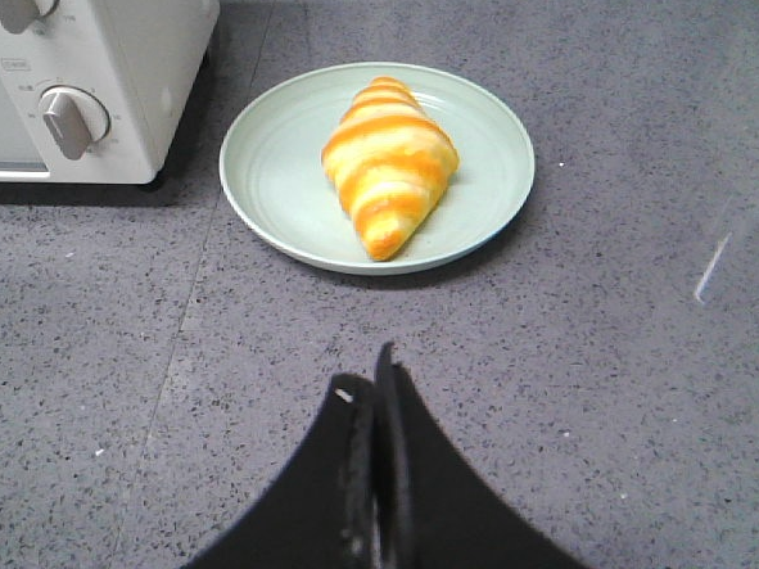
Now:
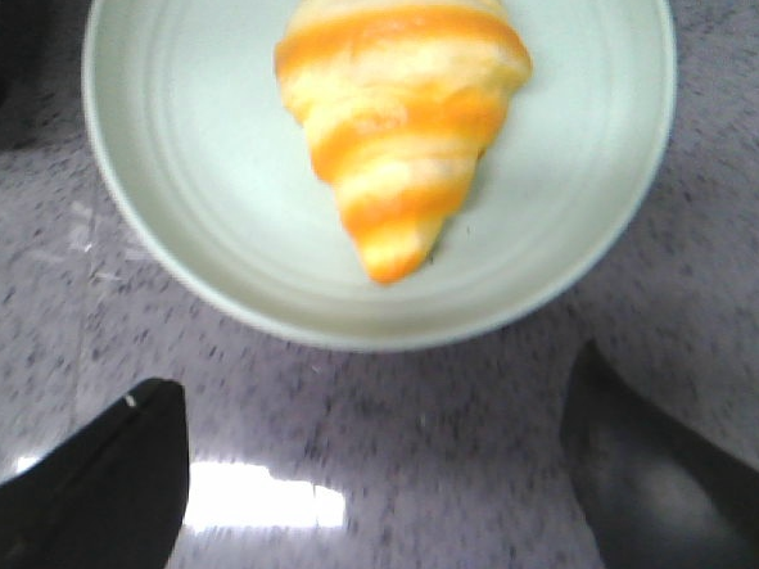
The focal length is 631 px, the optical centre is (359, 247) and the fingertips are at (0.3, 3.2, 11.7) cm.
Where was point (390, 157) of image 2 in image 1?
[382, 180]
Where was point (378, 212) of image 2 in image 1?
[375, 207]
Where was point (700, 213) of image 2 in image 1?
[565, 240]
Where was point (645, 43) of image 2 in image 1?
[521, 157]
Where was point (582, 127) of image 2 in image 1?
[492, 198]
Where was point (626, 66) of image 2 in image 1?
[511, 165]
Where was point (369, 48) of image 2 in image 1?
[372, 132]
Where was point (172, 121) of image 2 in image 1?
[259, 193]
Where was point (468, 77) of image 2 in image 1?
[423, 145]
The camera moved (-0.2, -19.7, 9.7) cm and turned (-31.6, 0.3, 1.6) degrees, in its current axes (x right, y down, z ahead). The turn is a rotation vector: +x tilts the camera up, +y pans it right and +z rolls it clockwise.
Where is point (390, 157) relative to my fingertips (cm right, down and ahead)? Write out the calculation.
Same point in image 1: (382, 180)
Lens distortion: small
Without the rotation = (382, 180) rotated by (31.6, -0.3, -1.6) degrees = (376, -241)
Shift in y = -241 − 157 = -398 px
Pixels from centre = -241 − 247 = -488 px
Depth = (focal length × move down − pixels from centre × move ahead) ÷ shift = (631 × (-19.7) − (-488) × 9.7) ÷ (-398) = (-12430.7 − (-4733.6)) ÷ (-398) = -7697.1 ÷ (-398) = 19.3 cm
Right of the camera = (x − centre x) × depth ÷ focal length = (390 − 359) × 19.3 ÷ 631 = 0.9 cm
Down from the camera = (y − centre y) × depth ÷ focal length = (157 − 247) × 19.3 ÷ 631 = -2.8 cm
Offset = (right, down, depth) − fingertips = (0.9, -2.8, 19.3) − (0.3, 3.2, 11.7) = (0.6, -6.0, 7.6) cm
Between the fingers? no
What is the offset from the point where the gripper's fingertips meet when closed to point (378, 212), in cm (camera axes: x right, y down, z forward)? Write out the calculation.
Same point in image 1: (375, 207)
Lens distortion: small
Without the rotation = (375, 207) rotated by (31.6, -0.3, -1.6) degrees = (368, -199)
Shift in y = -199 − 212 = -411 px
Pixels from centre = -199 − 247 = -446 px
Depth = (focal length × move down − pixels from centre × move ahead) ÷ shift = (631 × (-19.7) − (-446) × 9.7) ÷ (-411) = (-12430.7 − (-4326.2)) ÷ (-411) = -8104.5 ÷ (-411) = 19.7 cm
Right of the camera = (x − centre x) × depth ÷ focal length = (378 − 359) × 19.7 ÷ 631 = 0.6 cm
Down from the camera = (y − centre y) × depth ÷ focal length = (212 − 247) × 19.7 ÷ 631 = -1.1 cm
Offset = (right, down, depth) − fingertips = (0.6, -1.1, 19.7) − (0.3, 3.2, 11.7) = (0.3, -4.3, 8.0) cm
Between the fingers? no
